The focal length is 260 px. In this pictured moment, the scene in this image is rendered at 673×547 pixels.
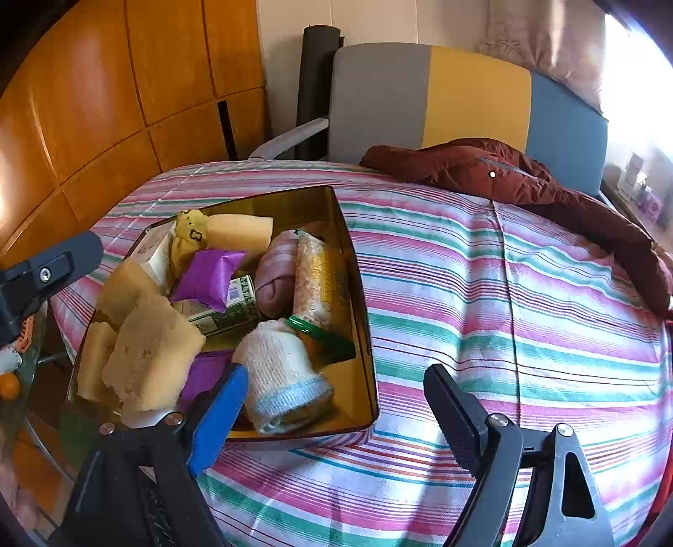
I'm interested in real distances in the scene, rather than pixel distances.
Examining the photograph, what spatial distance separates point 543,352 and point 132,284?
0.39 m

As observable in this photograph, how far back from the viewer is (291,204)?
1.016ft

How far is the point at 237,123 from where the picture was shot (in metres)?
0.98

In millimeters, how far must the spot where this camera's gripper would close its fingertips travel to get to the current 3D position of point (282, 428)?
61

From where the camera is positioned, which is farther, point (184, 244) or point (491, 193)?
point (491, 193)

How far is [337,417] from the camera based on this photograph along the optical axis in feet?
0.57

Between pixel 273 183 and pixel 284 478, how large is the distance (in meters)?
0.44

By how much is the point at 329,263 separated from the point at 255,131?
129.5cm

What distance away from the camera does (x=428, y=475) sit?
14.2cm

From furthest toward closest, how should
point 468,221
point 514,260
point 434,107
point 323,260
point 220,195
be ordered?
point 434,107, point 220,195, point 468,221, point 514,260, point 323,260

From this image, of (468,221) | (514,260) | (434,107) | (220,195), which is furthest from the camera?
(434,107)

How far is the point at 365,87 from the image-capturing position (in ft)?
2.38

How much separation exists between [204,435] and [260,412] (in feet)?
0.24

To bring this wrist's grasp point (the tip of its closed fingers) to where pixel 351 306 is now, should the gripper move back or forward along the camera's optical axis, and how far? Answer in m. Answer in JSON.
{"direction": "forward", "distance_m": 0.081}

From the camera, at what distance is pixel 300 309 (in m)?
0.19

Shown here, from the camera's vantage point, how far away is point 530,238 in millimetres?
303

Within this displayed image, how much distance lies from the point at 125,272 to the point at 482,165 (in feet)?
1.57

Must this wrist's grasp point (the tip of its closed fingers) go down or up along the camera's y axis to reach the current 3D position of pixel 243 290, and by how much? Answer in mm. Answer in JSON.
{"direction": "up", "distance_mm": 40}

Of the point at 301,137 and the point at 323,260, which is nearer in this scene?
the point at 323,260

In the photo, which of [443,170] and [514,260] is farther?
[443,170]

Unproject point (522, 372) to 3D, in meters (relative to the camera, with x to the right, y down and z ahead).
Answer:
(0.165, 0.068, 0.178)

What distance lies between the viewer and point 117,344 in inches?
5.48

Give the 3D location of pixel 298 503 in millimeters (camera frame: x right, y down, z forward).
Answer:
(-25, 138, 129)

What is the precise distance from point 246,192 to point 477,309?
0.41 m

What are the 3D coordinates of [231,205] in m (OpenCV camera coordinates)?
(-0.134, -0.116, 0.301)

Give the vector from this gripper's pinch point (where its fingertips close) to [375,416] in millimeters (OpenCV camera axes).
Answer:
(19, 25, -9)

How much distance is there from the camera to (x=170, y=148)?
737mm
